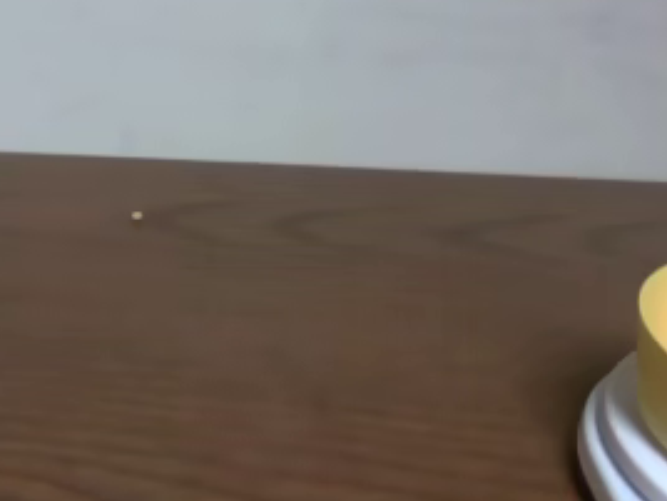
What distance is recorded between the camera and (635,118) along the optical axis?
2.093 ft

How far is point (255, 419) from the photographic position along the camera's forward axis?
0.36 metres

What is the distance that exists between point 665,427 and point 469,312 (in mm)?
161

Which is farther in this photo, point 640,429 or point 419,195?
point 419,195

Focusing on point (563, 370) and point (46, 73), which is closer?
point (563, 370)

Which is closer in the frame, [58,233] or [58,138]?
[58,233]

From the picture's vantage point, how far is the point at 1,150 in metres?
0.58

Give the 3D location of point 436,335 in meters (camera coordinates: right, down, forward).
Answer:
(0.052, 0.045, 0.439)

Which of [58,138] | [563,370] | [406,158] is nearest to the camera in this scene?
[563,370]

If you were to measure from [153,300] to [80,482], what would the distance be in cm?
13.9

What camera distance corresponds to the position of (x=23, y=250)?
1.500ft

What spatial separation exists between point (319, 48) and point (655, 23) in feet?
0.75

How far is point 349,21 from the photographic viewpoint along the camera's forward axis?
1.875 ft

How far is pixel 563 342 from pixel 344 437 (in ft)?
0.50

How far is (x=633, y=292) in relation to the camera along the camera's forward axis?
0.51 metres

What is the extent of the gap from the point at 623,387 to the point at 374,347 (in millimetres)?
119

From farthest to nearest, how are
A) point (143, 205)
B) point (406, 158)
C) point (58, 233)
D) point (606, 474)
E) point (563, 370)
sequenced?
1. point (406, 158)
2. point (143, 205)
3. point (58, 233)
4. point (563, 370)
5. point (606, 474)

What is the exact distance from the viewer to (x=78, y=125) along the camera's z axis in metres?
0.58

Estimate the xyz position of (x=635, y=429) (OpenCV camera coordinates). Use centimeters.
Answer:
(11.3, 6.9, 33.0)

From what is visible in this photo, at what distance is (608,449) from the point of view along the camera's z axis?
1.095ft

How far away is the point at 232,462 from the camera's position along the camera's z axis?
0.33 metres

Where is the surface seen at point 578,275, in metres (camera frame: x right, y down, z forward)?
(0.144, 0.016, 0.519)

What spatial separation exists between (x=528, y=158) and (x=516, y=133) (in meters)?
0.02
